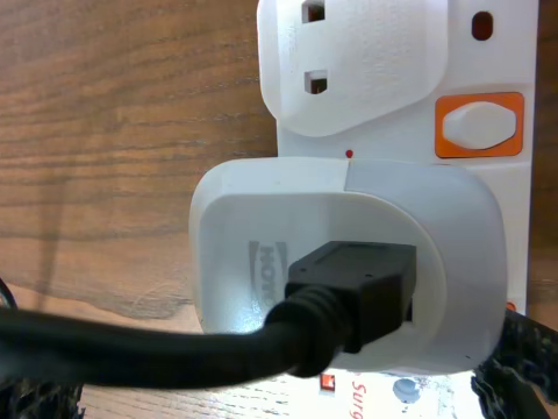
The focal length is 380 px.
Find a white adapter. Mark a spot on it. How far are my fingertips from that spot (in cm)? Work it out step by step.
Where the fingertips would meet: at (257, 346), depth ≈ 9.5 cm
White adapter: at (399, 76), depth ≈ 9.2 cm
Ahead = object depth − fingertip depth = 9.2 − 9.5 = -0.3 cm
Right of the fingertips ≈ 3.5 cm
Down from the fingertips ≈ -6.7 cm
Distance = √(ahead² + right² + down²) = √((-0.3)² + 3.5² + (-6.7)²) = 7.6 cm
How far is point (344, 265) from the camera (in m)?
0.054
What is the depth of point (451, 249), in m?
0.067
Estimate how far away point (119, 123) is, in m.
0.163
